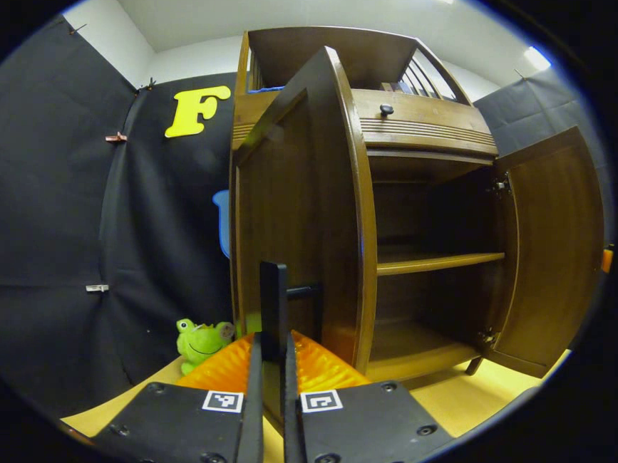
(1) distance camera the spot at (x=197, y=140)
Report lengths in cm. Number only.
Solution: 79.0
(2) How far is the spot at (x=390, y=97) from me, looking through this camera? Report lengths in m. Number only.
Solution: 0.375
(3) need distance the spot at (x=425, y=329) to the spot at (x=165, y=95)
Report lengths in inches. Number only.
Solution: 62.5
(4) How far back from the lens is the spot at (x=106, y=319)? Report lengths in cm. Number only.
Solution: 58.8
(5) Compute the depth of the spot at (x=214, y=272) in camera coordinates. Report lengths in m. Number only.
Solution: 0.802
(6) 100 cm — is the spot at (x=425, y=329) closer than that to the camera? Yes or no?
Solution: Yes.
